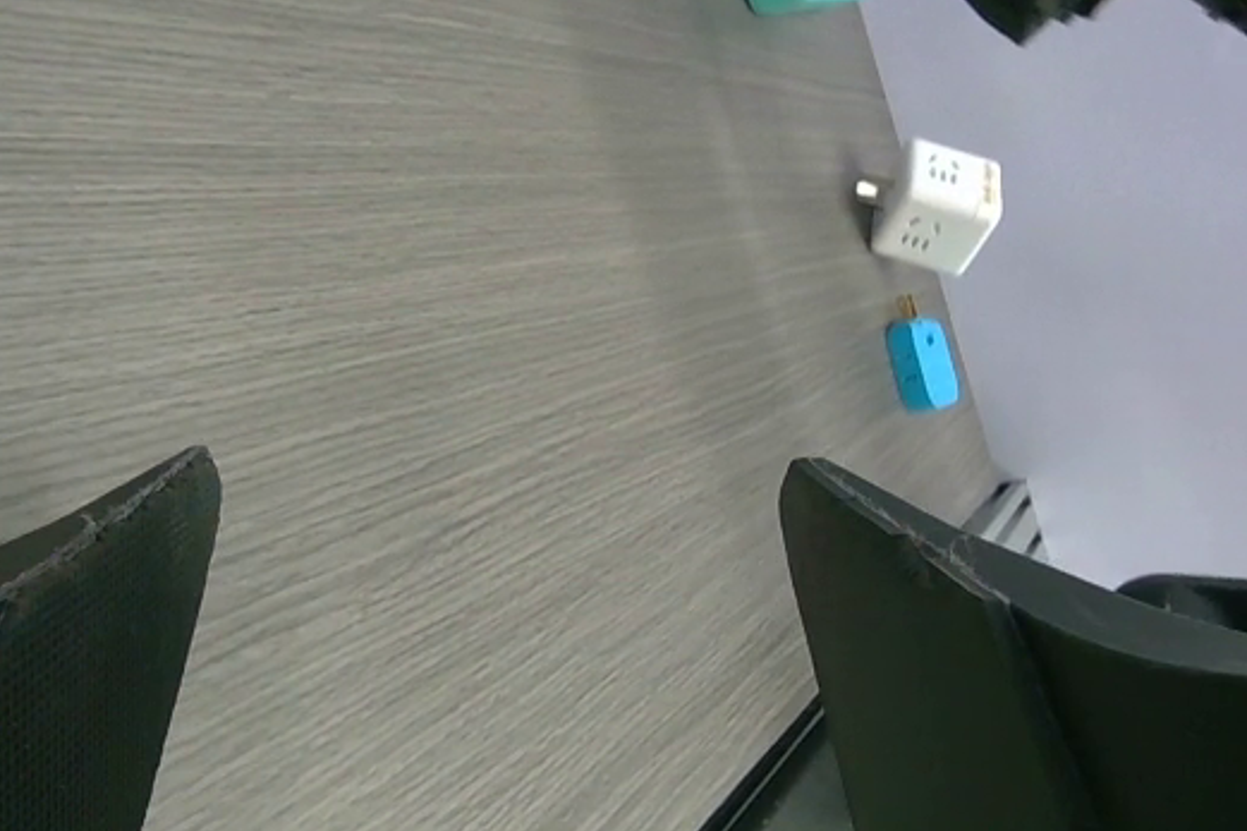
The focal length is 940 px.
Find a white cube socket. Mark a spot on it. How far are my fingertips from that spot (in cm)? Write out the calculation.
Where the fingertips would meet: pixel (510, 482), depth: about 14.9 cm
White cube socket: pixel (941, 207), depth: about 54.7 cm
Forward = object depth - fingertip depth = 54.7 - 14.9 = 39.8 cm
Right of the fingertips: about 24.3 cm
Down from the fingertips: about -11.2 cm
Total distance = sqrt(forward^2 + right^2 + down^2) = sqrt(39.8^2 + 24.3^2 + (-11.2)^2) = 48.0 cm
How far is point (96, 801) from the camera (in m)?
0.105
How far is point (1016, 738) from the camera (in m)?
0.084
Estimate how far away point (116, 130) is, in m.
0.209
